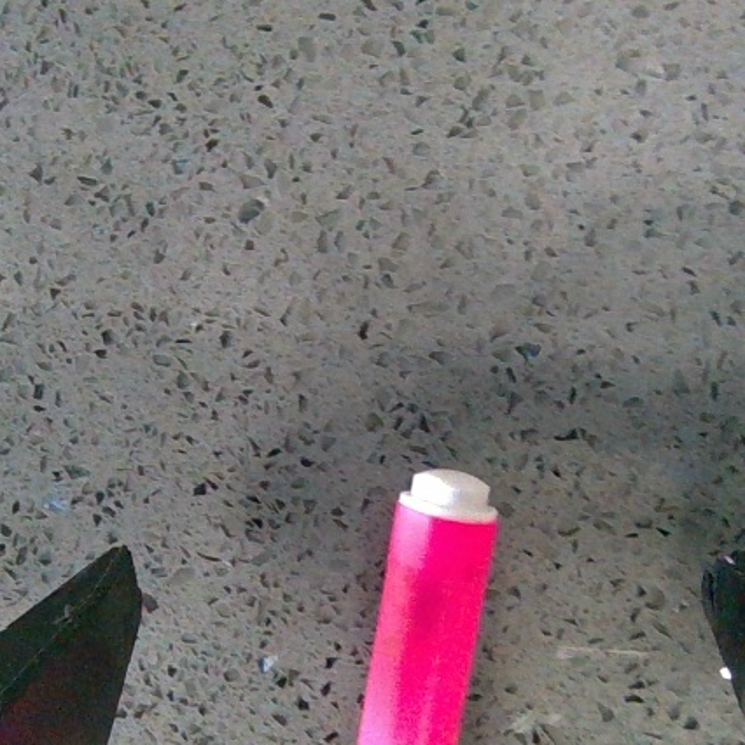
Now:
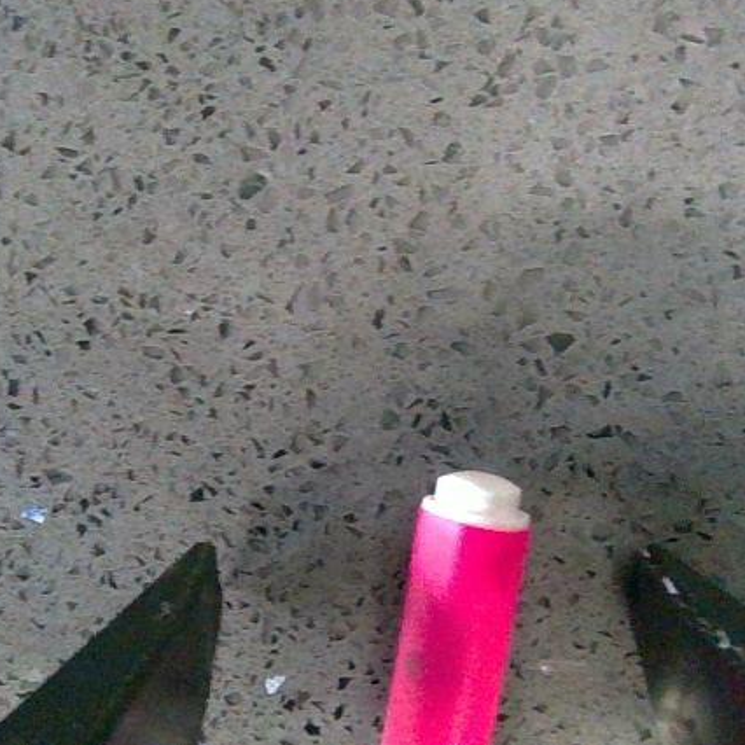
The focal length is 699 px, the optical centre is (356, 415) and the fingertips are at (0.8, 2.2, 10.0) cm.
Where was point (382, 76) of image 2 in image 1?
[368, 110]
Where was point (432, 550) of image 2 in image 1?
[407, 541]
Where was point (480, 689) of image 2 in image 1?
[447, 671]
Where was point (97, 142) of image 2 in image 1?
[113, 172]
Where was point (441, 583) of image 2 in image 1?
[414, 572]
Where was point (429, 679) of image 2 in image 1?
[401, 659]
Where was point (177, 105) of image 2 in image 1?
[185, 139]
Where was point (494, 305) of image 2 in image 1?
[468, 318]
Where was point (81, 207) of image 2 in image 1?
[99, 230]
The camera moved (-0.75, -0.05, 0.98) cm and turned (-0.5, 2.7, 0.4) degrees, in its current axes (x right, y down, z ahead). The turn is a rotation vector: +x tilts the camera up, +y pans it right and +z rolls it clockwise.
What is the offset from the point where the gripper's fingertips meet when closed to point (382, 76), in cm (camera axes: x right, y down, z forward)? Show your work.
In image 1: (368, 110)
Lens distortion: small
With the camera's turn undone = (368, 110) rotated by (0.5, -2.7, -0.4) degrees = (333, 103)
Disparity in x = 333 - 382 = -49 px
Pixels from centre = 333 - 356 = -23 px
Depth = (focal length * move right - pixels from centre * move ahead) / disparity = (699 * (-0.75) - (-23) * 0.98) / (-49) = (-524.25 - (-22.54)) / (-49) = -501.71 / (-49) = 10.2 cm
Right of the camera = (x - centre x) * depth / focal length = (382 - 356) * 10.2 / 699 = 0.4 cm
Down from the camera = (y - centre y) * depth / focal length = (76 - 415) * 10.2 / 699 = -4.9 cm
From the fingertips = (right, down, depth) - fingertips = (0.4, -4.9, 10.2) - (0.8, 2.2, 10.0) = (-0.4, -7.1, 0.2) cm
Between the fingers? no
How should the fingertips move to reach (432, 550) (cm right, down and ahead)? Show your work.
In image 1: (407, 541)
Lens distortion: small
With the camera's turn undone = (407, 541) rotated by (0.5, -2.7, -0.4) degrees = (375, 534)
Disparity in x = 375 - 432 = -57 px
Pixels from centre = 375 - 356 = 19 px
Depth = (focal length * move right - pixels from centre * move ahead) / disparity = (699 * (-0.75) - 19 * 0.98) / (-57) = (-524.25 - 18.62) / (-57) = -542.87 / (-57) = 9.5 cm
Right of the camera = (x - centre x) * depth / focal length = (432 - 356) * 9.5 / 699 = 1.0 cm
Down from the camera = (y - centre y) * depth / focal length = (550 - 415) * 9.5 / 699 = 1.8 cm
From the fingertips = (right, down, depth) - fingertips = (1.0, 1.8, 9.5) - (0.8, 2.2, 10.0) = (0.2, -0.4, -0.5) cm
Between the fingers? yes
